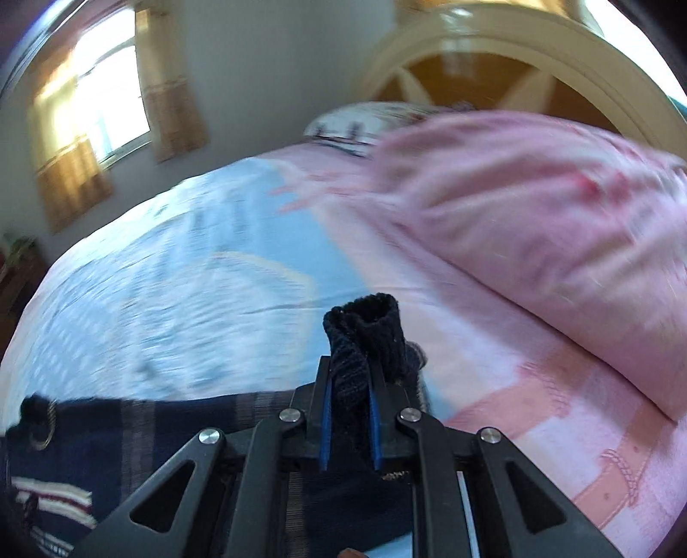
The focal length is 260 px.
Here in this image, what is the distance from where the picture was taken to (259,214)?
1.594 feet

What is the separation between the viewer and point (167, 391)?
217 mm

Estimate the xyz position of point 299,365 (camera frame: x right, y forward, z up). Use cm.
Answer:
(-4.3, 23.3, -6.5)

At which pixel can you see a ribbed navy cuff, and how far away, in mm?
[368,330], 116 mm

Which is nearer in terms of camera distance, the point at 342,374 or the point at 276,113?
the point at 342,374

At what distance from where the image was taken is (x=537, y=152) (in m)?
0.204

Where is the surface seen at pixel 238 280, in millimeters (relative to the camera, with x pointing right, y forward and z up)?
(-149, 339, 20)

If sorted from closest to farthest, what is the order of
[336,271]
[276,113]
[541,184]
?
[541,184] < [336,271] < [276,113]

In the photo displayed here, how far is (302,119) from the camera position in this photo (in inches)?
64.45

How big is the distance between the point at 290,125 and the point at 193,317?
1.865 metres

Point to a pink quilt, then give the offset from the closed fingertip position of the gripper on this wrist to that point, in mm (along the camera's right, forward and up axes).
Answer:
(536, 207), offset (181, 66, 121)

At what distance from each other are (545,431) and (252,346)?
28.1cm

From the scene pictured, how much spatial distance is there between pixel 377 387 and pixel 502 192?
244 millimetres

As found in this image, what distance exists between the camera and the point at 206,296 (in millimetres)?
324

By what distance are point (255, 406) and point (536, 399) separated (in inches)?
9.38

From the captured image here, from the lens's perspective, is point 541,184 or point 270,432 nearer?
point 270,432

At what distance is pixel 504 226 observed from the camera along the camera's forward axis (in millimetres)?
216

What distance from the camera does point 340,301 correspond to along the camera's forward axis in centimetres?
28.4

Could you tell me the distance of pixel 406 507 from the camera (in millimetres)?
127
